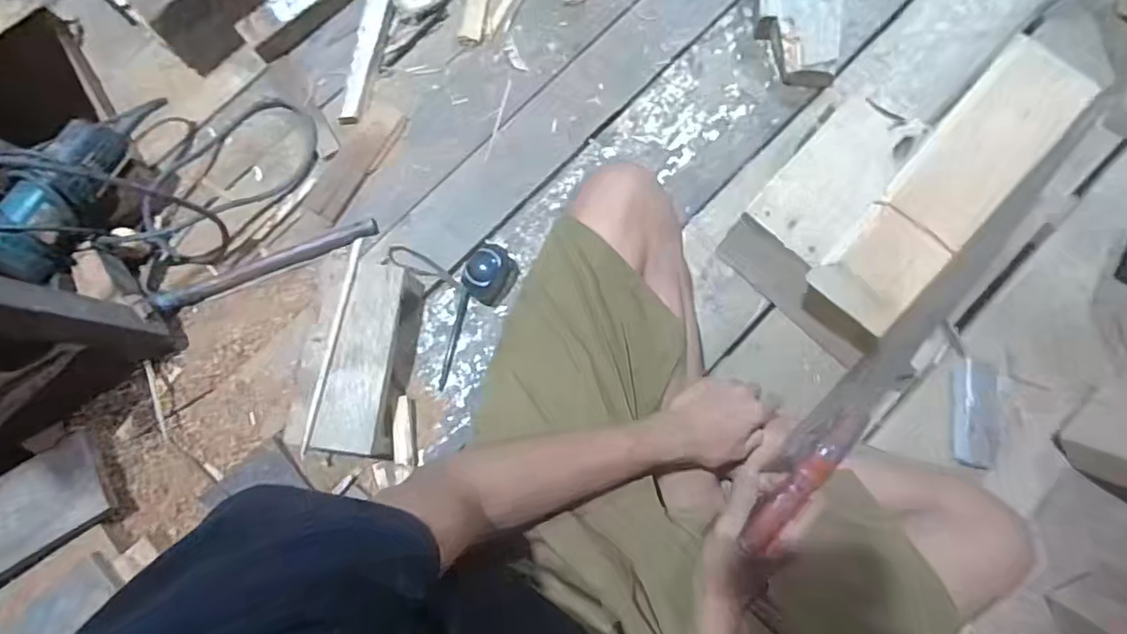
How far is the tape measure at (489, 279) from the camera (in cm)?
72.7
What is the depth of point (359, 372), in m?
0.664
